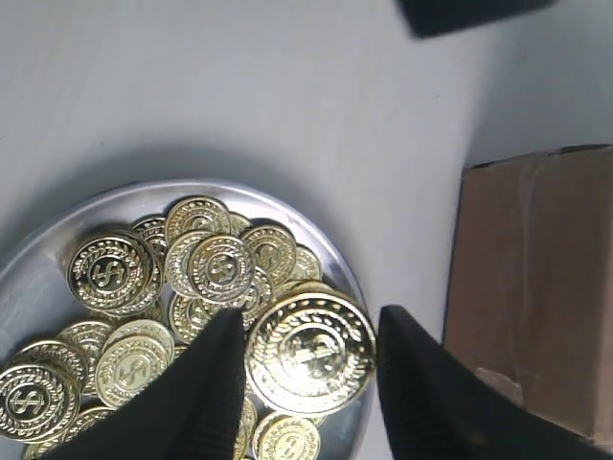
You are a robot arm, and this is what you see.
Looking at this photo, is the spot at pixel column 276, row 222 or the spot at pixel column 70, row 370 farther from where the picture was taken?
=> spot at pixel column 276, row 222
Is the spot at pixel column 408, row 265 nearer to the camera than the spot at pixel column 243, row 308, or the other way round?
=> spot at pixel column 243, row 308
Which sits further from the lens, the spot at pixel column 601, row 261 or the spot at pixel column 397, row 419?
=> spot at pixel column 601, row 261
Estimate the distance from the camera to the spot at pixel column 503, row 436. [mm] Roughly is fine.
=> 65
